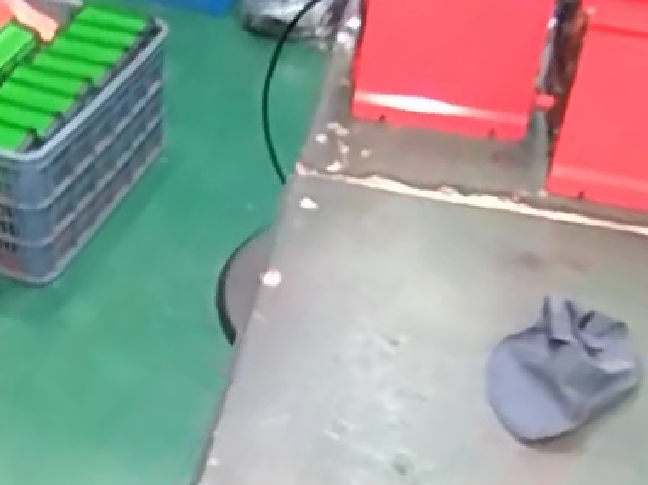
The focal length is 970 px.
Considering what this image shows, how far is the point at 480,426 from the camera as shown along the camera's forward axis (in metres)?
0.669

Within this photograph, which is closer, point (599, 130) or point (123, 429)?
point (599, 130)

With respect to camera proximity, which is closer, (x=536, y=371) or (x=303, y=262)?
(x=536, y=371)

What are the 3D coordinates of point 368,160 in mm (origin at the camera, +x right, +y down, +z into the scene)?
(40, -74, 893)

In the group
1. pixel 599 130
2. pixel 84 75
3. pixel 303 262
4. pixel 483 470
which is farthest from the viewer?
pixel 84 75

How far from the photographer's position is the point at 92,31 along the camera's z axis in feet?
5.967

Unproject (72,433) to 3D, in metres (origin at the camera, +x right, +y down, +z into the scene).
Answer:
(-0.407, 0.309, 1.541)

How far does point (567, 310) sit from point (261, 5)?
1.652 m

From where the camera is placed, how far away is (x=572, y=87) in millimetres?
933

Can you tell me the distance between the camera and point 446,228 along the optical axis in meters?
0.834

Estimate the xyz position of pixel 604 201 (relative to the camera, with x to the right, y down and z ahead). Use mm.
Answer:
(239, -35, 860)

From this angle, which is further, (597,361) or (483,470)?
(597,361)

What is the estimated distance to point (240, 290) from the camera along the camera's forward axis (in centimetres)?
103.8

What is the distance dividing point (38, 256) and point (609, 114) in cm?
104.1

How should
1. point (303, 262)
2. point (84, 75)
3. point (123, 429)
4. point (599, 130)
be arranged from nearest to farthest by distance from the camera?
point (303, 262) < point (599, 130) < point (123, 429) < point (84, 75)

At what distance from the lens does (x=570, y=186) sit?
86.4cm

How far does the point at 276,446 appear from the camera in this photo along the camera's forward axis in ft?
2.083

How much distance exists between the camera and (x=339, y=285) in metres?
0.771

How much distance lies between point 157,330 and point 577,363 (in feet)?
3.462

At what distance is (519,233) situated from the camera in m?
0.853

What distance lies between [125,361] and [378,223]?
89.0 cm

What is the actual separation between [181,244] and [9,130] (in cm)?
39.4

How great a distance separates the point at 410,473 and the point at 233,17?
71.69 inches
